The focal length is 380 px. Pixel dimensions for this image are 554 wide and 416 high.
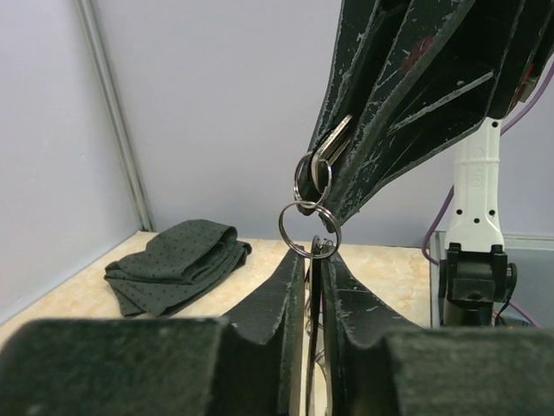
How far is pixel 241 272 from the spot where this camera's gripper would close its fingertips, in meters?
0.61

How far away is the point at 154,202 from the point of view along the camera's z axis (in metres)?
1.01

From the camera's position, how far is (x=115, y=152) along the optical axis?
952 mm

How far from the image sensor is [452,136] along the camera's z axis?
13.9cm

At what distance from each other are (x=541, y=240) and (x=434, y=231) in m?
0.20

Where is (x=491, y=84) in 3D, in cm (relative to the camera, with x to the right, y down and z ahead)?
(7.7, -4.4, 12.6)

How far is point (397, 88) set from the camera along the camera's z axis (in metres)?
0.10

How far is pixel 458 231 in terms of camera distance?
0.43 metres

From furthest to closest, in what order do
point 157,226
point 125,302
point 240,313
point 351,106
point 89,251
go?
point 157,226, point 89,251, point 125,302, point 351,106, point 240,313

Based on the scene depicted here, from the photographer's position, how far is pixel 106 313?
0.68m

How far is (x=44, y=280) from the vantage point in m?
0.79

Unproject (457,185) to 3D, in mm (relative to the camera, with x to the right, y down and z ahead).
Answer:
(219, -28, 433)

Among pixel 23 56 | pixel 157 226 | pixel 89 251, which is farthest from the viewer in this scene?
pixel 157 226

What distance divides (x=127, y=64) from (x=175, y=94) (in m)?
0.13

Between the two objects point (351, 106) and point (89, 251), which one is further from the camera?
point (89, 251)

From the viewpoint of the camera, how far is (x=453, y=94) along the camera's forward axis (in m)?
0.12

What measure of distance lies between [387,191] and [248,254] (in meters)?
0.32

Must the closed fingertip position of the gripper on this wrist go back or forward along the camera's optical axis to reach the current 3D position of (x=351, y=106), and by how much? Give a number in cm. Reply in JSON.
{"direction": "back", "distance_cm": 3.4}

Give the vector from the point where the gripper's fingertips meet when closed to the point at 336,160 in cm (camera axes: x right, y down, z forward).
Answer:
(0.4, -3.4, -3.1)

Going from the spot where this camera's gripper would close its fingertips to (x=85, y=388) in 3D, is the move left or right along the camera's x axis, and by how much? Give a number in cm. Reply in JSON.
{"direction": "left", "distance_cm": 3.1}

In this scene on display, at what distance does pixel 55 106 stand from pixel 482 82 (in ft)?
2.85

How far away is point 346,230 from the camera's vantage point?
0.83 m

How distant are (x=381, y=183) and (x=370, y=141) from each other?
0.03 metres

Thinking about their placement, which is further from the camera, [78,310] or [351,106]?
[78,310]

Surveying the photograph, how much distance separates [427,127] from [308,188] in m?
0.05

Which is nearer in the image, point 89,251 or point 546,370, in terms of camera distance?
point 546,370

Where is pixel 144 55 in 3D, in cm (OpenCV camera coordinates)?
(-29.1, -33.5, 85.2)
